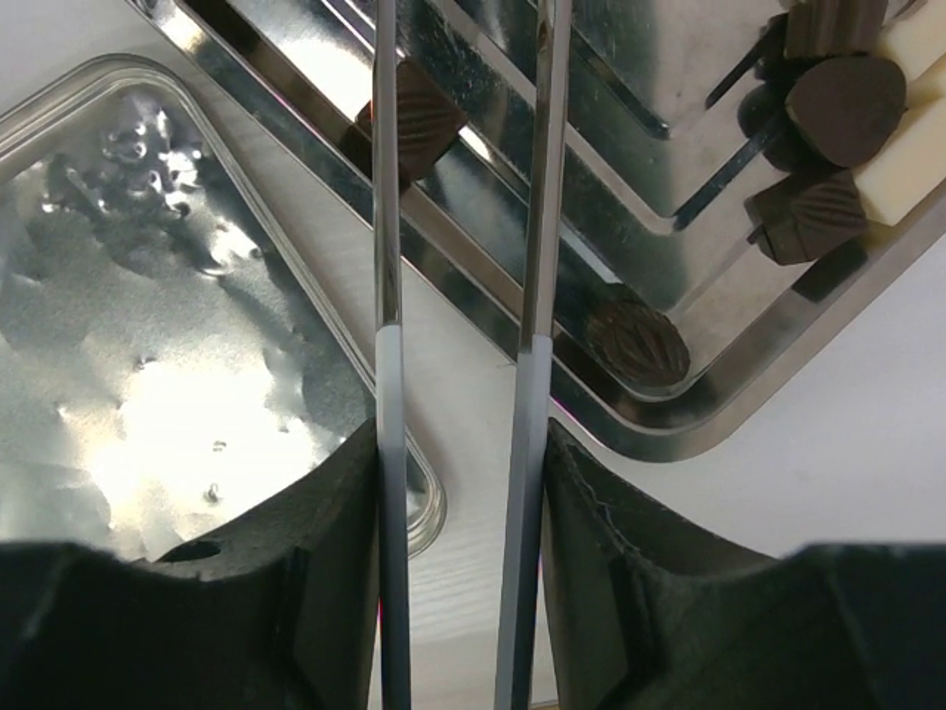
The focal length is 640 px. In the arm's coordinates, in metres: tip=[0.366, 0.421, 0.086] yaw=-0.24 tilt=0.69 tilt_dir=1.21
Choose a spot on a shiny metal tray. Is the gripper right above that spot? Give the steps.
Shiny metal tray: pixel (108, 377)
Where the gripper would land: (443, 363)
Offset right in the picture ≈ -0.111 m
Offset up in the picture ≈ -0.002 m
Picture right, in the arm's axes = (cos(yaw), sin(yaw)) = (cos(-0.24), sin(-0.24)) = (0.971, -0.238)
Picture up, in the arm's axes = (-sin(yaw), cos(yaw)) = (0.238, 0.971)
Move = offset right × picture right + offset up × picture up = -0.111 × (0.971, -0.238) + (-0.002) × (0.238, 0.971) = (-0.108, 0.024) m
New position = tip + move = (0.366, 0.421) + (-0.108, 0.024) = (0.258, 0.445) m
Length of the move = √((-0.108)² + 0.024²) = 0.111 m
Lined up (within 0.02 m)? 0.111 ≥ 0.02, so no
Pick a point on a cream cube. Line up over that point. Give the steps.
Cream cube: pixel (930, 144)
Where the gripper would land: (443, 363)
Offset right in the picture ≈ 0.152 m
Offset up in the picture ≈ 0.071 m
Picture right, in the arm's axes = (cos(yaw), sin(yaw)) = (cos(-0.24), sin(-0.24)) = (0.971, -0.238)
Picture up, in the arm's axes = (-sin(yaw), cos(yaw)) = (0.238, 0.971)
Move = offset right × picture right + offset up × picture up = 0.152 × (0.971, -0.238) + 0.071 × (0.238, 0.971) = (0.164, 0.033) m
New position = tip + move = (0.366, 0.421) + (0.164, 0.033) = (0.530, 0.454) m
Length of the move = √(0.164² + 0.033²) = 0.167 m
Lined up before the move (within 0.02 m)? 0.167 ≥ 0.02, so no
